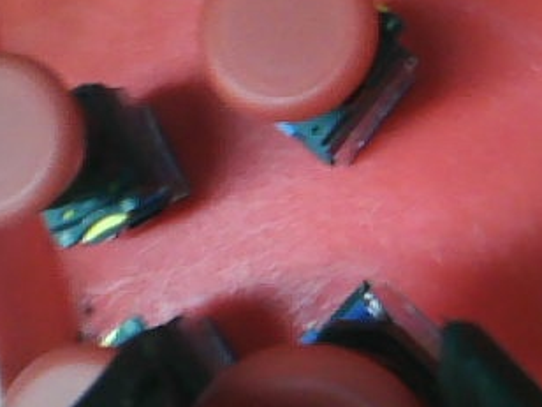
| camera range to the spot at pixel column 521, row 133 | 9.4 in |
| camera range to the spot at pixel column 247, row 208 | 9.9 in |
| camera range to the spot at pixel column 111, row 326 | 10.1 in |
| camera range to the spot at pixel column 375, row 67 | 8.1 in |
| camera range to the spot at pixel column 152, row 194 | 8.9 in |
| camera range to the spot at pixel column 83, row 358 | 7.1 in |
